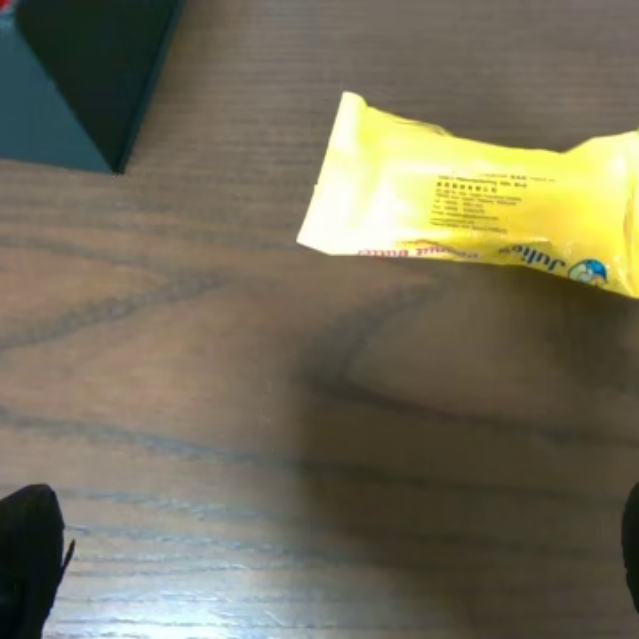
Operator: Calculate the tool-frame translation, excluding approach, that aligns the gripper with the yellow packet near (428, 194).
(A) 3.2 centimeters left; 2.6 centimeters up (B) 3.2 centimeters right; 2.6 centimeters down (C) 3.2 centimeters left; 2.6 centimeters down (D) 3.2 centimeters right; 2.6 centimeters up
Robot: (D)
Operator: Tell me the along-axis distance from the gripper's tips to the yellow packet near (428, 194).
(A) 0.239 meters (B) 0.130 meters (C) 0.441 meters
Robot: (B)
